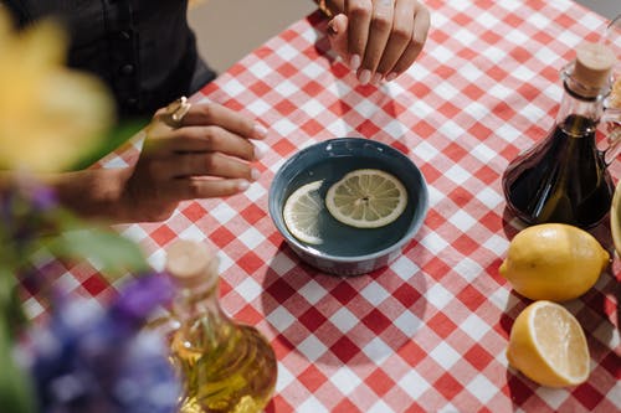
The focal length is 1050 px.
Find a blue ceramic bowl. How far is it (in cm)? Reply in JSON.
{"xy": [339, 235], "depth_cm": 88.8}
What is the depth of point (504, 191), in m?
0.92
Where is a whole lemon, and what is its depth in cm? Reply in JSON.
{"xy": [553, 262], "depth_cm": 82.5}
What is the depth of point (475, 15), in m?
1.08
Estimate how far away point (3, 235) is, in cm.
53.2
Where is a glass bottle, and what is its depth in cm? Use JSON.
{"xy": [214, 341], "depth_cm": 74.3}
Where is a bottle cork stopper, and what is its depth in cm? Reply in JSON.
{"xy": [191, 263], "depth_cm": 66.1}
